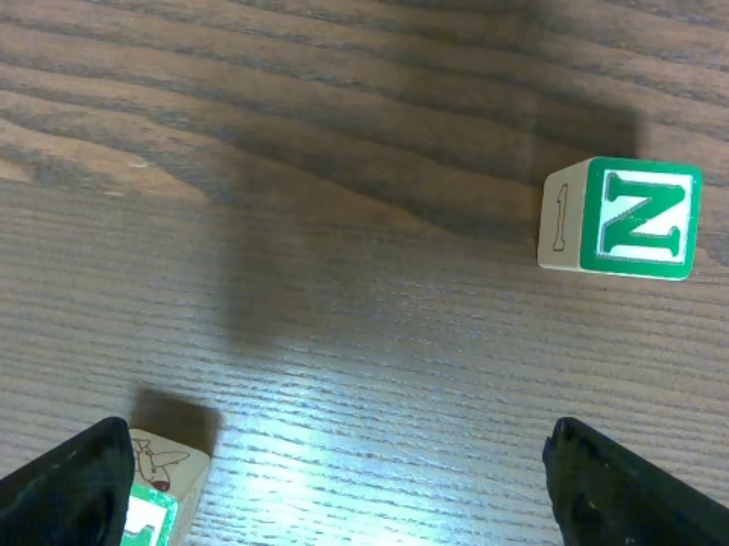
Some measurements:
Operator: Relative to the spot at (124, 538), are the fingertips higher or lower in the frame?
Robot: Higher
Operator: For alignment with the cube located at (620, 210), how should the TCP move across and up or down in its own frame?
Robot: Right 7.3cm and up 3.2cm
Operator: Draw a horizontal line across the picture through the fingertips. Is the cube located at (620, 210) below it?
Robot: No
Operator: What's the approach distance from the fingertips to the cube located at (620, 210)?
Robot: Approx. 4.8cm
